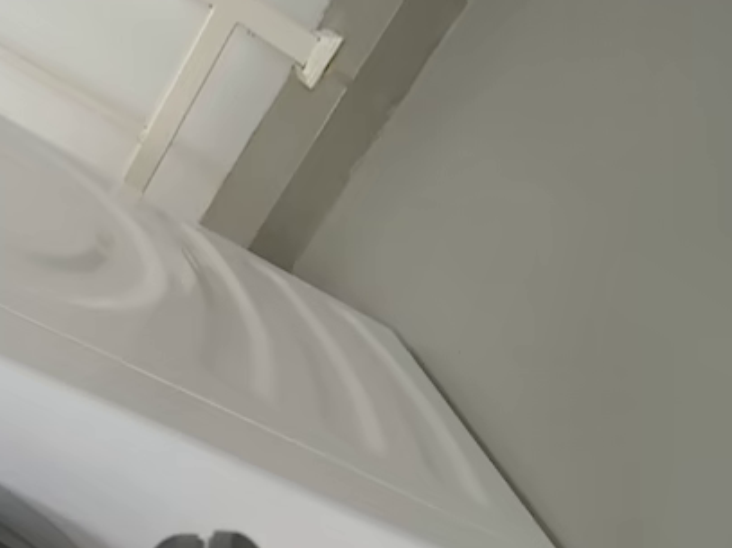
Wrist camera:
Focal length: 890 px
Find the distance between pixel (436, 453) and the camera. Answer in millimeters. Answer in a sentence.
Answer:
From the lens, pixel (436, 453) is about 682 millimeters away.
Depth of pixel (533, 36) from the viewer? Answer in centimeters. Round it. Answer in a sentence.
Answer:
From the lens, pixel (533, 36) is about 102 centimeters away.
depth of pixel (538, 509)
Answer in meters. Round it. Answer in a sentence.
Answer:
The camera is separated from pixel (538, 509) by 0.68 meters.
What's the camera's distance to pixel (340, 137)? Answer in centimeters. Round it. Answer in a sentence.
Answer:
The camera sees pixel (340, 137) at a depth of 124 centimeters.
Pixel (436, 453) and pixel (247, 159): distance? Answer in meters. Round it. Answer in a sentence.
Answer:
Measured in 3D, the distance from pixel (436, 453) to pixel (247, 159) is 0.79 meters.
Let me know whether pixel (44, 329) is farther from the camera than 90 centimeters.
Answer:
Nope.
